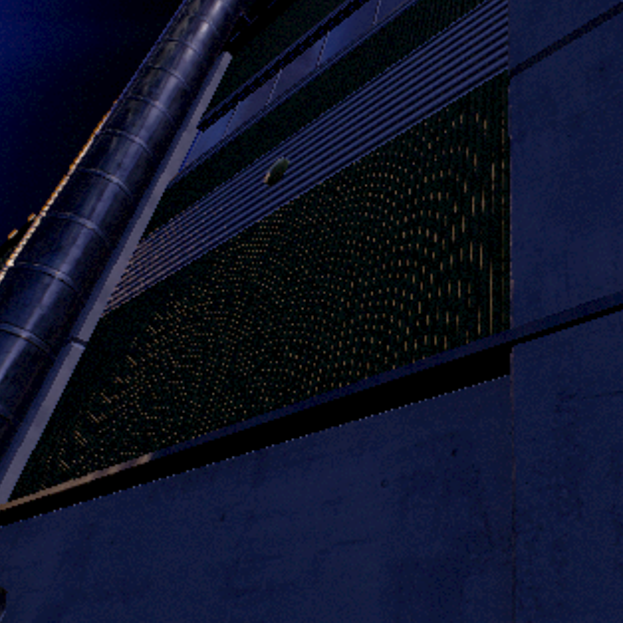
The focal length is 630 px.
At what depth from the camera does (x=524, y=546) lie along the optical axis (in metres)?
2.61

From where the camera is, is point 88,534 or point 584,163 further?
point 88,534

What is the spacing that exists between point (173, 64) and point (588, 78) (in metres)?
7.89

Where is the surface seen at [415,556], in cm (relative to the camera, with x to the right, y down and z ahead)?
(54, 123, 327)

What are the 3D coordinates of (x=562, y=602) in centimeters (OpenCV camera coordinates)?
(95, 109, 238)

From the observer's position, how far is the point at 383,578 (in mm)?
3350

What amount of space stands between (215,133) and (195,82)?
115cm

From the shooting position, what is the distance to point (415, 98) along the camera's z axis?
6083mm

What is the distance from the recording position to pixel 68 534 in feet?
21.1

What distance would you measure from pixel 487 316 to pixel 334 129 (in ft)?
13.4

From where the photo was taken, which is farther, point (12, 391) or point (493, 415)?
point (12, 391)

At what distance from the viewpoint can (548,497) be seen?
264 centimetres

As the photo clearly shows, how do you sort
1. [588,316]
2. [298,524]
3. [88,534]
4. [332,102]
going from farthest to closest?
[332,102]
[88,534]
[298,524]
[588,316]

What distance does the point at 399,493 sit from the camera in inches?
140

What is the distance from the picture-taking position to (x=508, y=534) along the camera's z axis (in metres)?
2.93

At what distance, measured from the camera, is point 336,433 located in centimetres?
425

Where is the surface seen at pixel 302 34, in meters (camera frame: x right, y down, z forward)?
(-0.13, -4.71, 10.52)

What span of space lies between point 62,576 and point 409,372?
4123mm

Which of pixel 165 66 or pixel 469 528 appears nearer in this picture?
pixel 469 528

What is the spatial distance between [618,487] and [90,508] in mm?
5234

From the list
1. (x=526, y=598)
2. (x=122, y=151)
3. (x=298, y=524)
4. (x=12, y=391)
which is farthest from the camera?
(x=122, y=151)

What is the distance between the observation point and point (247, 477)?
4.75 metres

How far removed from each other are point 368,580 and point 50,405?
6.54 metres
